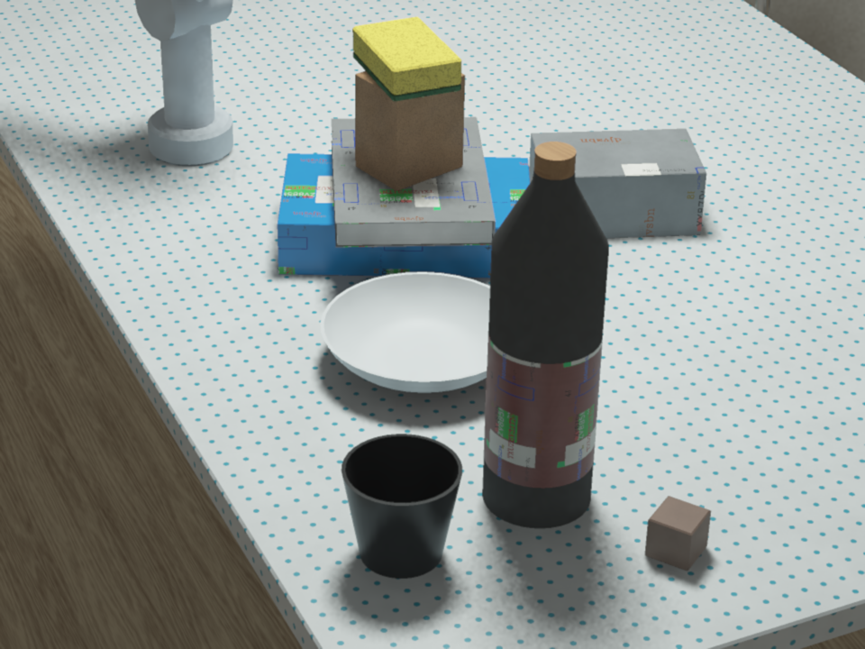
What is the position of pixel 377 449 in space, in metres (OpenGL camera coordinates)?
(-0.043, -0.096, -1.565)

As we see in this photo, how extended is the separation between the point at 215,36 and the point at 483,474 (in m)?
0.94

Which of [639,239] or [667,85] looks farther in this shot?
[667,85]

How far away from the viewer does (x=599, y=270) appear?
4.910 feet

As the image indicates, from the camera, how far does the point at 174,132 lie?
2097mm

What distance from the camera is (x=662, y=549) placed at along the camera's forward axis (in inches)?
61.43

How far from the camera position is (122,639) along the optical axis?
2900mm

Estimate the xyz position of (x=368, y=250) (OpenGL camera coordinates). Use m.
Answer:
(-0.060, 0.070, -1.910)

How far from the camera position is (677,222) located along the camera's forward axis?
1992 millimetres

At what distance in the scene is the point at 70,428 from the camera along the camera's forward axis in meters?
3.34

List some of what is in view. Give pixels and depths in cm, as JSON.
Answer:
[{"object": "box", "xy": [637, 179], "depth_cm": 196.3}]

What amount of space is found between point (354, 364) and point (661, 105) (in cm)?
67.3

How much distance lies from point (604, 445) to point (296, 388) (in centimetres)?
27.3

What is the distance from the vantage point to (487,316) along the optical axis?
6.006 feet

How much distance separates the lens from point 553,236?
1.48 metres

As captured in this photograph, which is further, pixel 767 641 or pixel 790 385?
pixel 790 385

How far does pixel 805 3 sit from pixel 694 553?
2.71 m

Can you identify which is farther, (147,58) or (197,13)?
(147,58)
